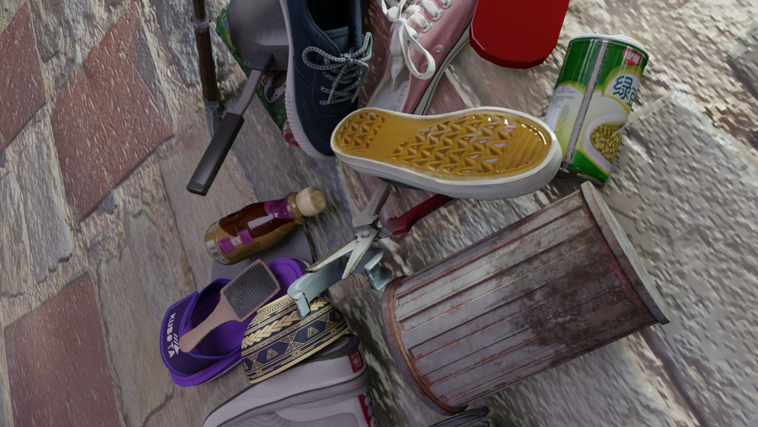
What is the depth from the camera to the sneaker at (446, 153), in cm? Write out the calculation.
Edge pixels: (333, 153), (561, 153)
Real span parallel to the image plane ≈ 21.5 cm
Span in the image = 561 - 333 = 228 px
Focal length ≈ 540 px
Depth = focal length · real span / span in the image = 540 · 21.5 / 228 = 50.9 cm
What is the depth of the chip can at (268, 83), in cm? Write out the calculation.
Edge pixels: (217, 17), (299, 145)
Real span parallel to the image plane ≈ 19.5 cm
Span in the image = √((299 - 217)² + (145 - 17)²) = 152 px
Depth = focal length · real span / span in the image = 540 · 19.5 / 152 = 69.3 cm
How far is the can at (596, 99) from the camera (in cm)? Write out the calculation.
Edge pixels: (613, 35), (568, 172)
Real span parallel to the image plane ≈ 12.6 cm
Span in the image = √((613 - 568)² + (172 - 35)²) = 144 px
Depth = focal length · real span / span in the image = 540 · 12.6 / 144 = 47.2 cm
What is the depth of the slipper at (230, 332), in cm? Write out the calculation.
Edge pixels: (161, 356), (306, 271)
Real span parallel to the image plane ≈ 20.5 cm
Span in the image = √((306 - 161)² + (356 - 271)²) = 168 px
Depth = focal length · real span / span in the image = 540 · 20.5 / 168 = 65.9 cm
